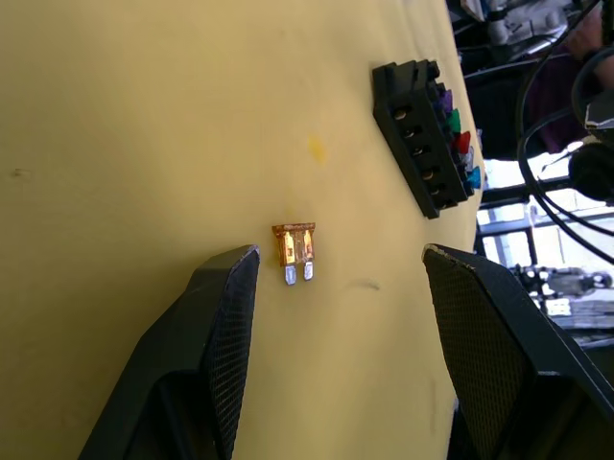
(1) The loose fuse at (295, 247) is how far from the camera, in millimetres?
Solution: Somewhere near 114 millimetres.
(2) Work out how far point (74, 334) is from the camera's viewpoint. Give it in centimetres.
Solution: Roughly 6.3 centimetres from the viewpoint.
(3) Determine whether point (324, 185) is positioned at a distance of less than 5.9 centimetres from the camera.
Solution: No
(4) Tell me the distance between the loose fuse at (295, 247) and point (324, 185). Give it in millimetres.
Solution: Roughly 35 millimetres.
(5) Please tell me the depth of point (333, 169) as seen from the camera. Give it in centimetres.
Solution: About 14.8 centimetres.
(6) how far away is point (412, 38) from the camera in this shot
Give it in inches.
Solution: Maybe 12.6 inches.
